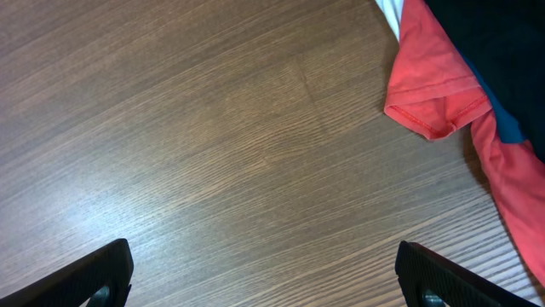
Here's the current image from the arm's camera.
The distance from the camera to the black garment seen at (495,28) is 27.5 cm.
The sideways correction needed to align the end effector with the black garment is 22.4 cm to the right.
The up/down move of the end effector in its own frame that lines it up with the black garment is 7.0 cm up.
